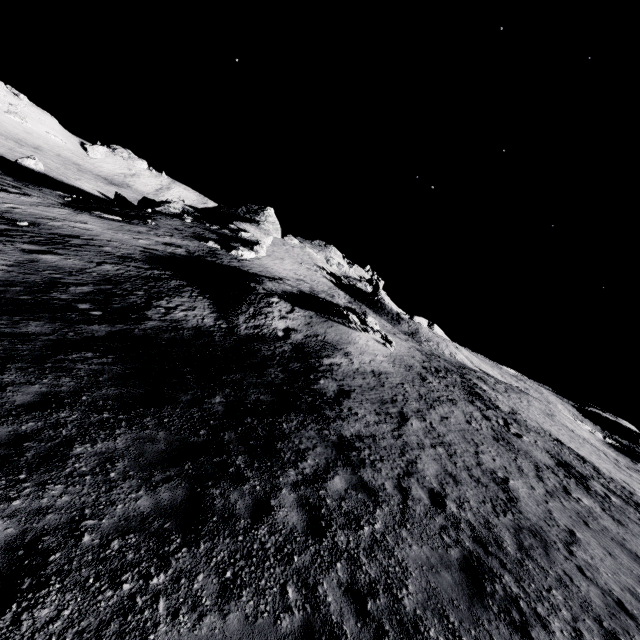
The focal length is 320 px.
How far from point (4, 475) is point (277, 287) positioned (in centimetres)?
2663

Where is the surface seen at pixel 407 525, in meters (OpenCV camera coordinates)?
(1.85, 4.35, 6.78)

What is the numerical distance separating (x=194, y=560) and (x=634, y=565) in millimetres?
12180

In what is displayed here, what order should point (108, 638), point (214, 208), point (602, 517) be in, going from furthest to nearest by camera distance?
point (214, 208) → point (602, 517) → point (108, 638)

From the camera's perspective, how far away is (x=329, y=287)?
59156mm

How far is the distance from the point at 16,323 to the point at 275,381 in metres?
8.70

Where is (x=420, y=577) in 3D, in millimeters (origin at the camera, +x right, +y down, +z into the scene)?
(1709, 4379, 5441)

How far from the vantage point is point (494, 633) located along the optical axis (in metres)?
4.87

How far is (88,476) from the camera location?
501cm

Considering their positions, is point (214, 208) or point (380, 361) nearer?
point (380, 361)

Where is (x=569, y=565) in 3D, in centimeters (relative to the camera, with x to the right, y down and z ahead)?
(601, 592, 771)

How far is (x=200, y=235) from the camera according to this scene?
4719 cm

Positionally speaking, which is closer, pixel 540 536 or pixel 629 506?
pixel 540 536

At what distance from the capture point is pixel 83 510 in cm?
438

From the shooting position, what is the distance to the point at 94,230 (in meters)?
28.6

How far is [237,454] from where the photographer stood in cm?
707

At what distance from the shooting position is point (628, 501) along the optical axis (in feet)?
51.1

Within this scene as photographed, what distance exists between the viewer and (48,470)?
4832mm

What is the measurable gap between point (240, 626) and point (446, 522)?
18.3ft

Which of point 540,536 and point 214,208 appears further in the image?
point 214,208

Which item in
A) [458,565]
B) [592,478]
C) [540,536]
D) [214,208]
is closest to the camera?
[458,565]

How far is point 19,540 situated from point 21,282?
49.3ft

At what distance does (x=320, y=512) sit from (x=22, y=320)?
37.8ft
